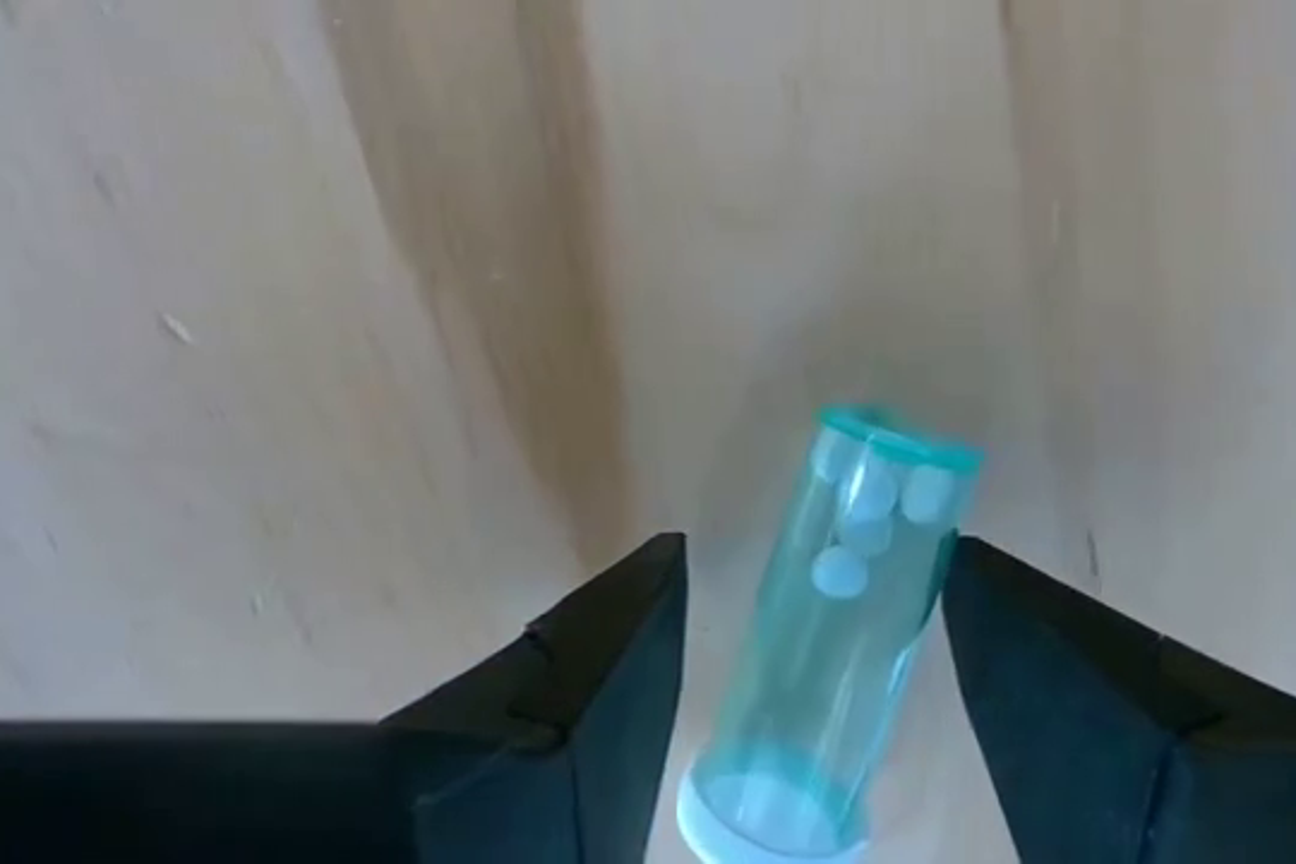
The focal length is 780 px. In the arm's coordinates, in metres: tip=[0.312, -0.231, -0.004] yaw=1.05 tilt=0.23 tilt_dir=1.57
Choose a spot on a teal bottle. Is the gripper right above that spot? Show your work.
Teal bottle: pixel (838, 637)
Going straight down, the gripper lands at: (830, 573)
Gap right in the picture ≈ -0.002 m
Gap up in the picture ≈ -0.004 m
Picture right, in the arm's axes = (cos(yaw), sin(yaw)) = (cos(1.05), sin(1.05)) = (0.498, 0.867)
Picture up, in the arm's axes = (-sin(yaw), cos(yaw)) = (-0.867, 0.498)
Move = gap right × picture right + gap up × picture up = -0.002 × (0.498, 0.867) + (-0.004) × (-0.867, 0.498) = (0.002, -0.004) m
Goal = tip + move = (0.312, -0.231) + (0.002, -0.004) = (0.314, -0.235) m
Length of the move = √(0.002² + (-0.004)²) = 0.004 m
Lined up (within 0.02 m)? 0.004 < 0.02, so yes
